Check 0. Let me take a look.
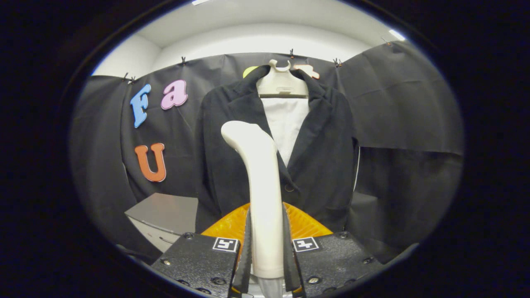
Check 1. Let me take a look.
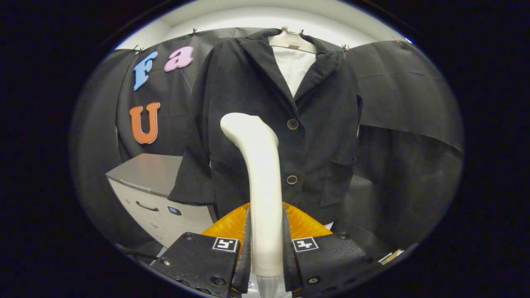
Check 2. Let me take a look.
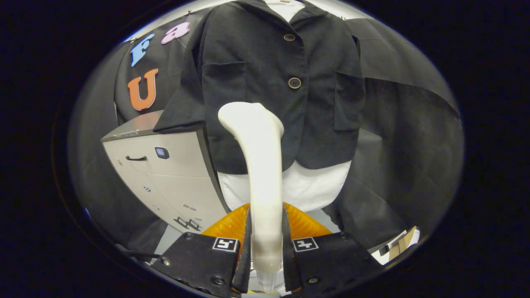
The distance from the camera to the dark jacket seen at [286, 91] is 8.0 inches.
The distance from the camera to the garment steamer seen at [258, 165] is 4.8 inches.
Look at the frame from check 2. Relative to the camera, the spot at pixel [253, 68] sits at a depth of 7.1 inches.
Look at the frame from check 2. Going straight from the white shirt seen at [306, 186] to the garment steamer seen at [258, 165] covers 7.9 inches.
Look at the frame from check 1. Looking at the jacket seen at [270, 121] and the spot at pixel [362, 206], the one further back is the spot at pixel [362, 206].
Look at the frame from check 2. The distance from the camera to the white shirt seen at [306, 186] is 11.1 inches.
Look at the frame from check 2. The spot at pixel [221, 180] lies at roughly 9.8 inches from the camera.
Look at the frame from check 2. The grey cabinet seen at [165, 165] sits 10.8 inches from the camera.
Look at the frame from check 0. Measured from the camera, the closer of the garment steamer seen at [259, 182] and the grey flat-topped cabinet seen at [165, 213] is the garment steamer.
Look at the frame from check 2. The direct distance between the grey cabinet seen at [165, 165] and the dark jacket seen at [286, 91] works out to 13.9 inches.
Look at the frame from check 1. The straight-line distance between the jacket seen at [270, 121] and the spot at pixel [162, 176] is 15.2 inches.
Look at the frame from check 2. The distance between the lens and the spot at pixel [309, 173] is 10.7 inches.
